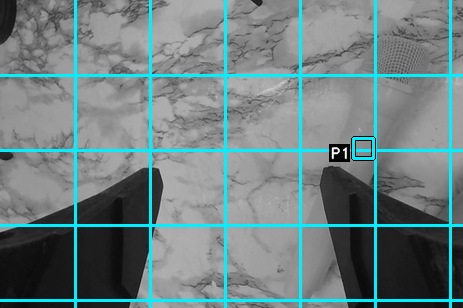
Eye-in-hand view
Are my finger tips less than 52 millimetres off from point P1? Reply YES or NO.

NO

